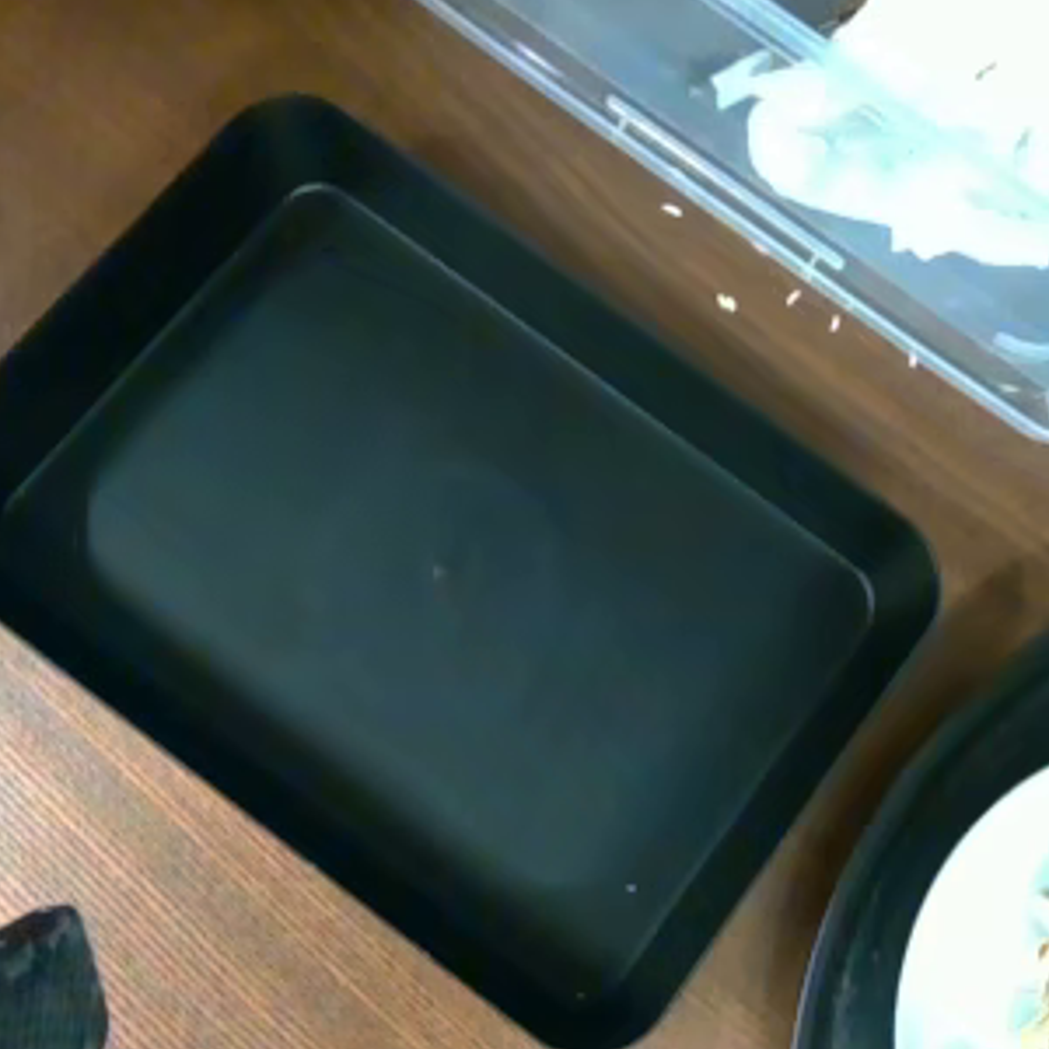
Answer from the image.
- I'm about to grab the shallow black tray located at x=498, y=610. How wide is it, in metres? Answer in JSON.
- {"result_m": 0.197}
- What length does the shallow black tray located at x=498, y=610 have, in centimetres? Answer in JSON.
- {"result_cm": 27.8}
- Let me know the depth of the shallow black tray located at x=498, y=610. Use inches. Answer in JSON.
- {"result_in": 14.7}
